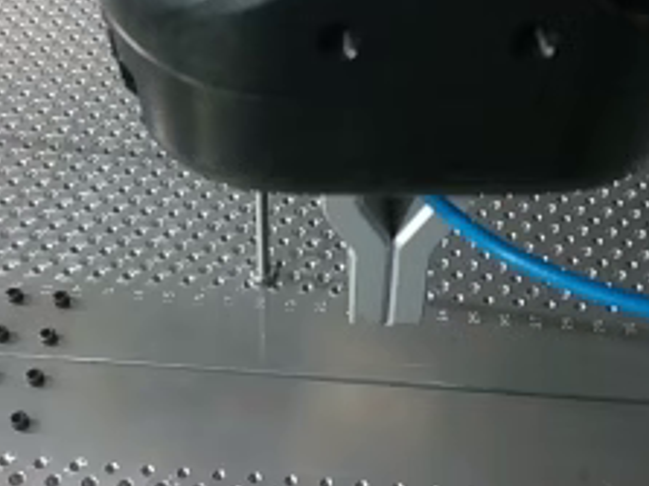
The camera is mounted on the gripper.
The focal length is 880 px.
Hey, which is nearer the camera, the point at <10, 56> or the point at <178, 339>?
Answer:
The closer one is the point at <178, 339>.
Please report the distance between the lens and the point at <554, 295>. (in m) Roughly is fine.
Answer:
0.59 metres, roughly.
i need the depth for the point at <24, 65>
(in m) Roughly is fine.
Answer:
Close to 0.74 metres.
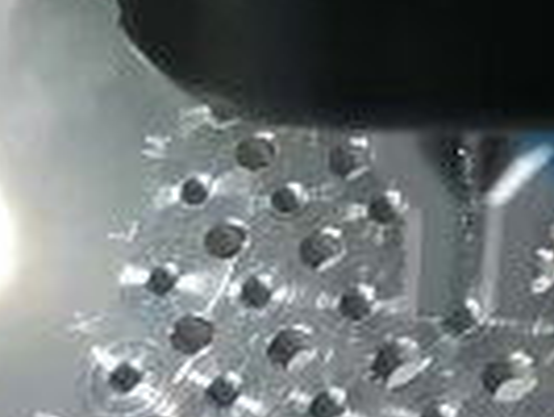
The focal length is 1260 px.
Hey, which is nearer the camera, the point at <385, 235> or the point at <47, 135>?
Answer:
The closer one is the point at <385, 235>.
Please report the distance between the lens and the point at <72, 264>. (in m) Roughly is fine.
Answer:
0.25 metres, roughly.
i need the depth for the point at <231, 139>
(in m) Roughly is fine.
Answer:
Close to 0.25 metres.
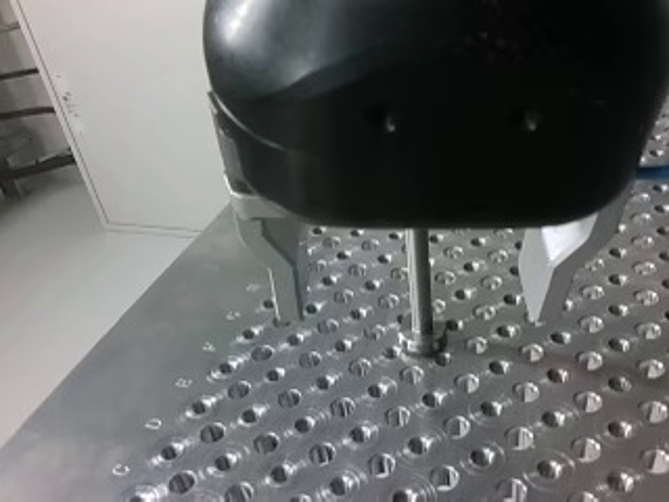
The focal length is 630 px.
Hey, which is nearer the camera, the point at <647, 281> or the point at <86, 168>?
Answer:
The closer one is the point at <647, 281>.
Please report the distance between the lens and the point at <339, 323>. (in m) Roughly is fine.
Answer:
0.26 metres, roughly.
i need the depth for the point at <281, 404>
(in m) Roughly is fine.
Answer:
Close to 0.23 metres.
